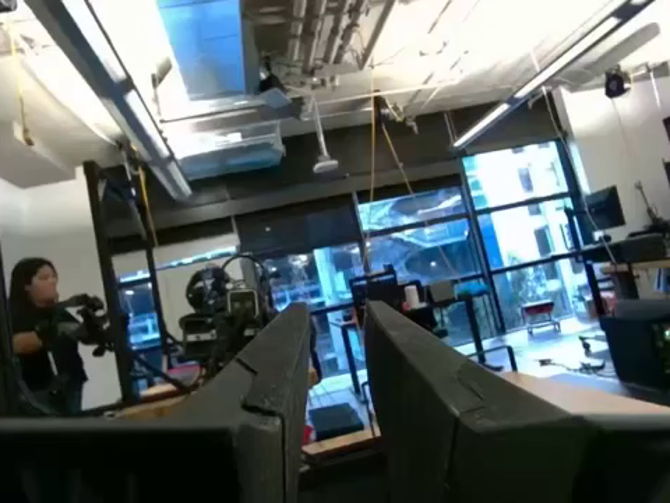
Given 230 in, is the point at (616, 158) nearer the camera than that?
yes
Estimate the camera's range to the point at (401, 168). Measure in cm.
471.2 cm
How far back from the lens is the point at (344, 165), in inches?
183.6 in
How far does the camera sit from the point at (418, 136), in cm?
477.4 cm
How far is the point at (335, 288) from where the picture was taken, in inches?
173.9 in
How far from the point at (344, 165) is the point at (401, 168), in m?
0.587 m
